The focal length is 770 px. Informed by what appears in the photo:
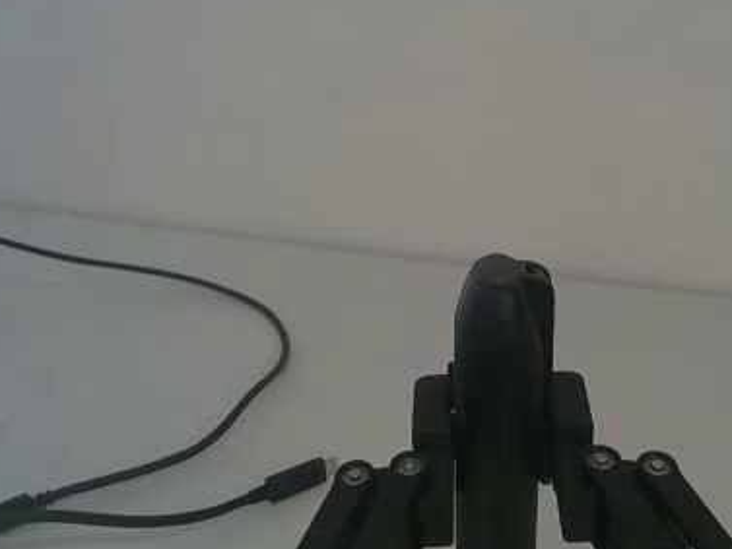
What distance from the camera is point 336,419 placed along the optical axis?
40.4 centimetres

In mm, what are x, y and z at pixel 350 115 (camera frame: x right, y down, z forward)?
(-10, -117, 564)

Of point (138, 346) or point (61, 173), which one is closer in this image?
point (138, 346)

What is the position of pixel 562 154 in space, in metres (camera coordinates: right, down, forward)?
(0.137, -0.085, 0.522)

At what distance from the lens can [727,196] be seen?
0.494m

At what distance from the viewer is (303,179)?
609mm

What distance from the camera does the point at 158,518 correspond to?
35.1 cm

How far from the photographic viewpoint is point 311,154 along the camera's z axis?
0.594m

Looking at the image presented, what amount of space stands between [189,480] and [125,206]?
372 mm

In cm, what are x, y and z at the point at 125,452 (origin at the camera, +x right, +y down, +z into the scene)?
(-11.5, 8.7, 38.9)

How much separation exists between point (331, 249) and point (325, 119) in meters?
0.097

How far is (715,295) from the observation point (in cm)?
50.7

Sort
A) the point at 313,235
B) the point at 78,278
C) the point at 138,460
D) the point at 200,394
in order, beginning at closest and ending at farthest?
the point at 138,460, the point at 200,394, the point at 78,278, the point at 313,235

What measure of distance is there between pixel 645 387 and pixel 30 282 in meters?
0.421

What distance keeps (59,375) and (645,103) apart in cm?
39.7

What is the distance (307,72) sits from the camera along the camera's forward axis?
55.8 cm

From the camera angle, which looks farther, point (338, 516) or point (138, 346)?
point (138, 346)

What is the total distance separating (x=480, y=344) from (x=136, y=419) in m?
0.299

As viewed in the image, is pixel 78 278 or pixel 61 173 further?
pixel 61 173

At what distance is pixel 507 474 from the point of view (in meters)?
0.157

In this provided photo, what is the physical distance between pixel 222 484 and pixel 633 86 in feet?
1.134

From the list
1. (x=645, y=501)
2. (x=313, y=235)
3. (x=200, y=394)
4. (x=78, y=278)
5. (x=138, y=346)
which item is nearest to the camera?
(x=645, y=501)

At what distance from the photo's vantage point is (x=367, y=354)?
0.447 meters
